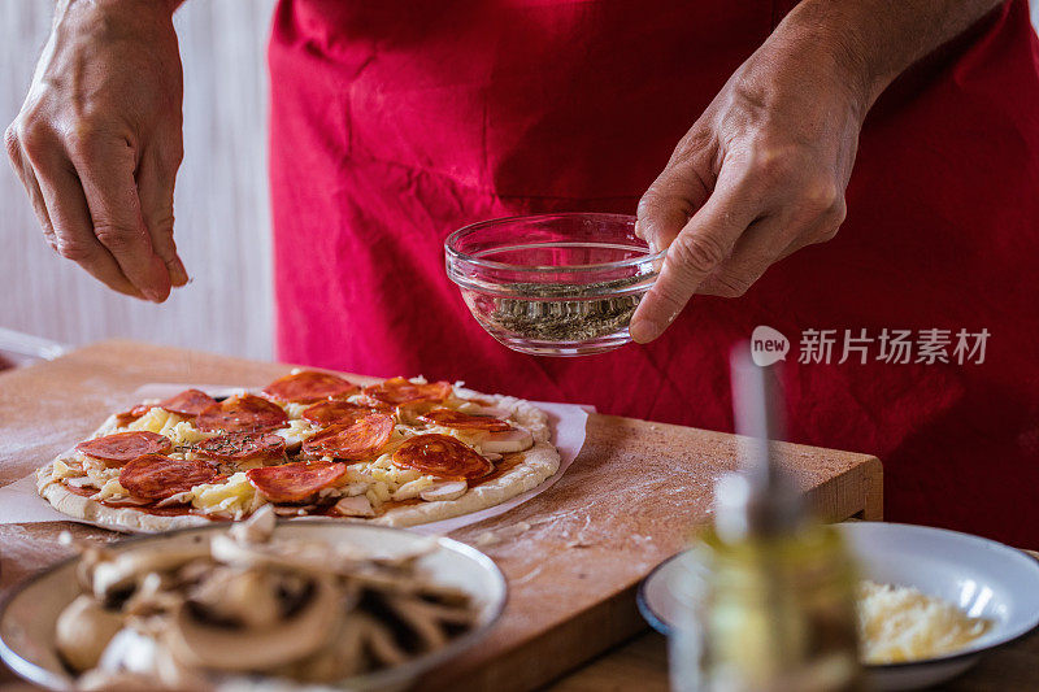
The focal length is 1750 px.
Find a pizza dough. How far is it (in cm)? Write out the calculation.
Pixel: (317, 469)
Opposite edges: (37, 473), (547, 438)
Size in the image = sqrt((547 - 37)^2 + (473 - 438)^2) = 511 px
True size: about 28.6 cm
Distance = focal length * true size / size in the image = 1750 * 28.6 / 511 = 97.9 cm
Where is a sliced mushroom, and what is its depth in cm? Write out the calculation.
Pixel: (257, 640)
Opposite edges: (172, 652), (337, 619)
Size in the image = sqrt((337 - 172)^2 + (652 - 619)^2) = 168 px
True size: about 6.0 cm
Distance = focal length * true size / size in the image = 1750 * 6.0 / 168 = 62.5 cm
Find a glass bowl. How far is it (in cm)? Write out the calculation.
Pixel: (553, 281)
Opposite edges: (447, 273), (652, 283)
Size in the image = sqrt((652 - 447)^2 + (283 - 273)^2) = 205 px
True size: about 11.1 cm
Distance = focal length * true size / size in the image = 1750 * 11.1 / 205 = 94.8 cm
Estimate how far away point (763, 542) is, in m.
0.580
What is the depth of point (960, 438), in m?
1.079
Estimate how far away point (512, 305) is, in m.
0.931
